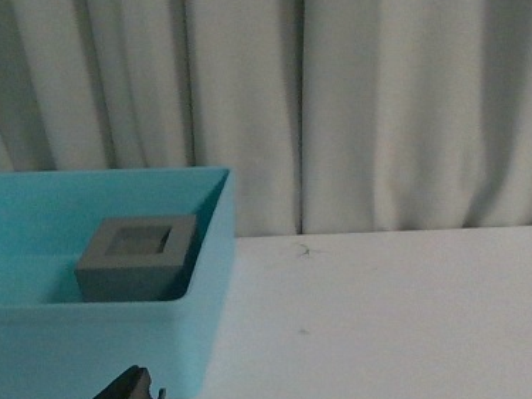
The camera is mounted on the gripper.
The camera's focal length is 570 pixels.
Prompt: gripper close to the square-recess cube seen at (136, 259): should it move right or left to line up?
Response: left

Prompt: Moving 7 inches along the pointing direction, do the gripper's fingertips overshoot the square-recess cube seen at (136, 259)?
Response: nope

